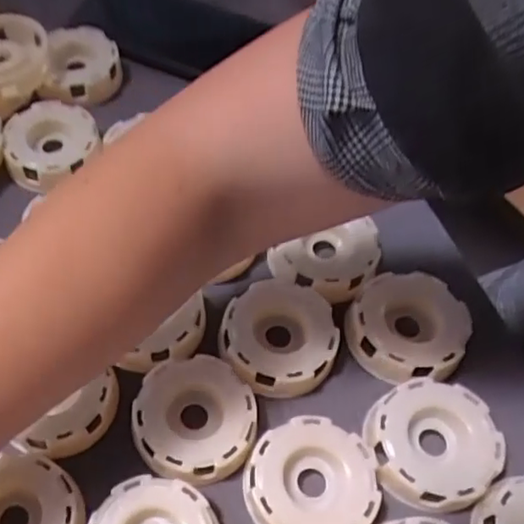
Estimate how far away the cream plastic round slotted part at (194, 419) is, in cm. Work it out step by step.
Endpoints: (197, 354), (197, 484)
True size ≈ 7.0 cm
Size in the image = 484 - 354 = 130 px
Focal length ≈ 610 px
Depth = focal length × true size / size in the image = 610 × 7.0 / 130 = 32.8 cm
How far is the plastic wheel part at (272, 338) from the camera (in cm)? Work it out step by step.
Endpoints: (218, 338), (340, 338)
True size ≈ 7.0 cm
Size in the image = 340 - 218 = 122 px
Depth = focal length × true size / size in the image = 610 × 7.0 / 122 = 35.0 cm
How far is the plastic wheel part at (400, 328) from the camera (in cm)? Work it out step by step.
Endpoints: (343, 326), (472, 326)
True size ≈ 7.4 cm
Size in the image = 472 - 343 = 129 px
Depth = focal length × true size / size in the image = 610 × 7.4 / 129 = 35.0 cm
